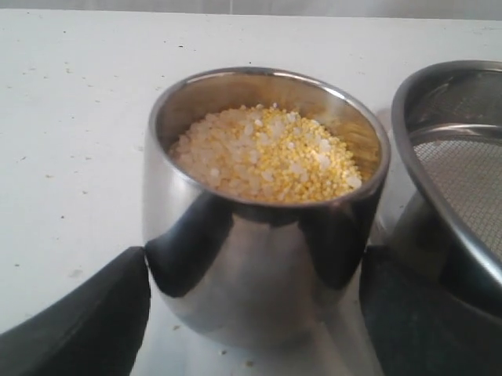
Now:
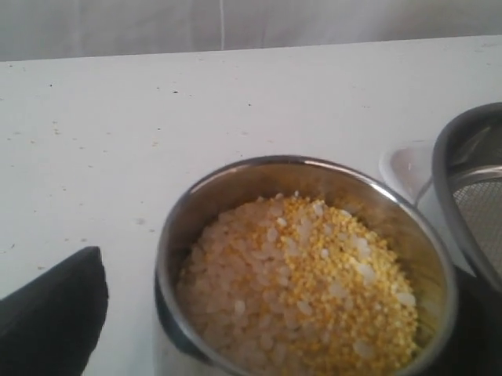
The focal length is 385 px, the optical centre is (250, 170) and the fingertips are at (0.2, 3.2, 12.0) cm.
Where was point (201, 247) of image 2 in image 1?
[187, 136]
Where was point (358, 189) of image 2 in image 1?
[324, 100]
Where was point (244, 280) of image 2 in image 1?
[221, 157]
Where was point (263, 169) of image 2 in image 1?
[247, 81]
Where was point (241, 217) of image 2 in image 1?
[224, 118]
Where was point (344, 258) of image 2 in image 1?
[307, 150]
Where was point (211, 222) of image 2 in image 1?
[198, 120]
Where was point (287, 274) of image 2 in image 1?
[257, 156]
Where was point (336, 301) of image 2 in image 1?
[294, 175]
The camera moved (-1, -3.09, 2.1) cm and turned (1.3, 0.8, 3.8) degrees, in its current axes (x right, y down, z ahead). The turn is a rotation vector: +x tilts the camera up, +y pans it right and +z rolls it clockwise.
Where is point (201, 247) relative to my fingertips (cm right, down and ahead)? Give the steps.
Match in image 1: (187, 136)
Lens distortion: small
Corrected for the turn = (187, 136) rotated by (-1.3, -0.8, -3.8) degrees = (180, 149)
Parallax in y = 149 - 247 = -98 px
Pixels from centre = 149 - 170 = -21 px
Depth = (focal length · move down - pixels from centre · move ahead) / parallax = (385 · (-3.09) - (-21) · 2.1) / (-98) = (-1189.65 - (-44.1)) / (-98) = -1145.55 / (-98) = 11.7 cm
Right of the camera = (x - centre x) · depth / focal length = (201 - 250) · 11.7 / 385 = -1.5 cm
Down from the camera = (y - centre y) · depth / focal length = (247 - 170) · 11.7 / 385 = 2.3 cm
From the fingertips = (right, down, depth) - fingertips = (-1.5, 2.3, 11.7) - (0.2, 3.2, 12.0) = (-1.7, -0.9, -0.3) cm
If I closed now, would that point be between the fingertips? yes
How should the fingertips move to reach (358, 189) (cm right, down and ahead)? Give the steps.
Match in image 1: (324, 100)
Lens distortion: small
Corrected for the turn = (324, 100) rotated by (-1.3, -0.8, -3.8) degrees = (314, 105)
Parallax in y = 105 - 189 = -84 px
Pixels from centre = 105 - 170 = -65 px
Depth = (focal length · move down - pixels from centre · move ahead) / parallax = (385 · (-3.09) - (-65) · 2.1) / (-84) = (-1189.65 - (-136.5)) / (-84) = -1053.15 / (-84) = 12.5 cm
Right of the camera = (x - centre x) · depth / focal length = (358 - 250) · 12.5 / 385 = 3.5 cm
Down from the camera = (y - centre y) · depth / focal length = (189 - 170) · 12.5 / 385 = 0.6 cm
From the fingertips = (right, down, depth) - fingertips = (3.5, 0.6, 12.5) - (0.2, 3.2, 12.0) = (3.3, -2.6, 0.5) cm
If I closed now, would that point be between the fingertips? no
